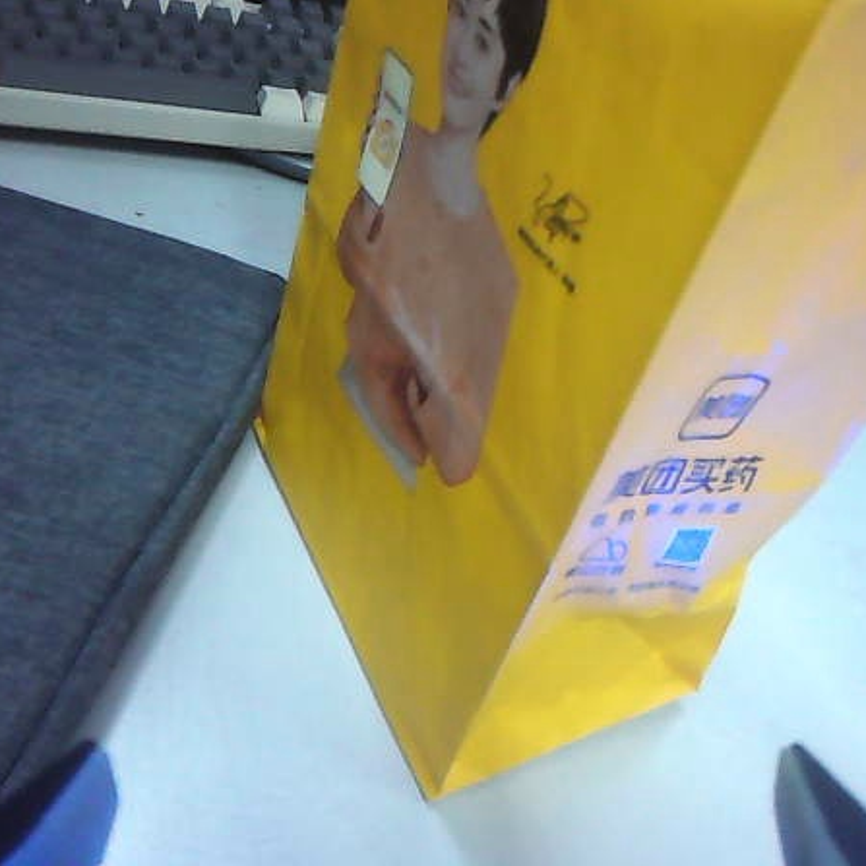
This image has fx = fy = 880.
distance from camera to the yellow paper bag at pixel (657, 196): 145 mm
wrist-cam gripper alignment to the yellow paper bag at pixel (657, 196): Right: 30 mm; up: 39 mm
